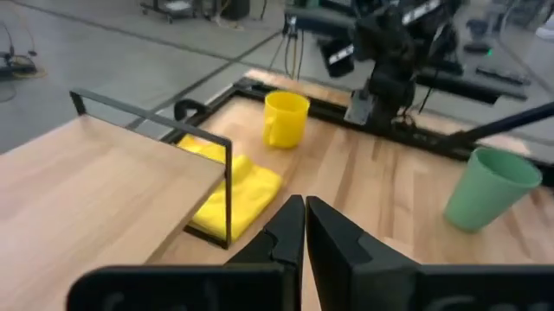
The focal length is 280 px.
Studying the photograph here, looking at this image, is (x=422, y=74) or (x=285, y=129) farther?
(x=422, y=74)

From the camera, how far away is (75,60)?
2649 millimetres

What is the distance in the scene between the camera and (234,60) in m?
3.060

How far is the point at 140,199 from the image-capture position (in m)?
0.247

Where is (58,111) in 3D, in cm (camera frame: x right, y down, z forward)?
(-158.8, -34.0, 199.3)

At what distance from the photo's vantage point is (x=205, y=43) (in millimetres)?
3373

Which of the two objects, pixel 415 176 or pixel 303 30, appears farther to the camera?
pixel 303 30

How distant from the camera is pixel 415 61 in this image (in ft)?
1.645

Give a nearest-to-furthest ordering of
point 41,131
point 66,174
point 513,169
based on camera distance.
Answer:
point 66,174
point 513,169
point 41,131

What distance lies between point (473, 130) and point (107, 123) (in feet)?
2.128

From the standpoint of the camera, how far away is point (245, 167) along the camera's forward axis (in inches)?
19.12

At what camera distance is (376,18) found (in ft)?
1.296

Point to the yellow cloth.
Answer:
(235, 187)

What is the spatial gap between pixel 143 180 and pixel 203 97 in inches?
87.65

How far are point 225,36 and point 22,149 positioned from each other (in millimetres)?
3750

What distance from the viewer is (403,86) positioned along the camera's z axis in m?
0.551

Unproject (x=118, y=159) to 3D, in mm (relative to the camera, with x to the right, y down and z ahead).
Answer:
(-163, 1, 282)

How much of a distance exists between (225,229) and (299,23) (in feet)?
2.677
